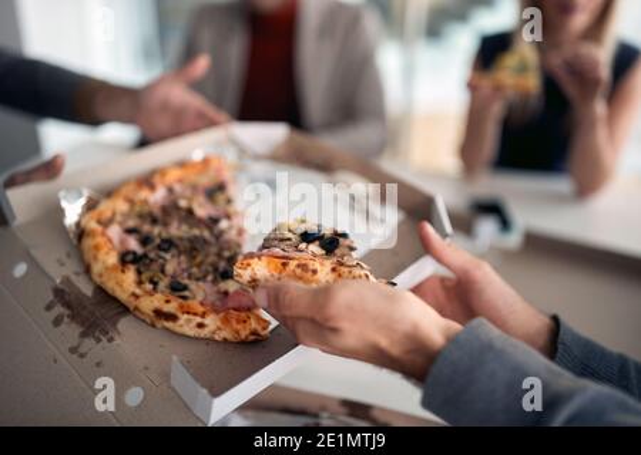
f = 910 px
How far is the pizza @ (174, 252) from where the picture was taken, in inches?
45.9 in
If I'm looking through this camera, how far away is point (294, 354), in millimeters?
1001 mm
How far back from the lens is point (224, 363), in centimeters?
99.2 cm
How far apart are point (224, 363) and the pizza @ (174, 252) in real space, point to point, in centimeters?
22.5 cm
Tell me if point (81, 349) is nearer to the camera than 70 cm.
No
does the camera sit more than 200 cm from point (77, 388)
No
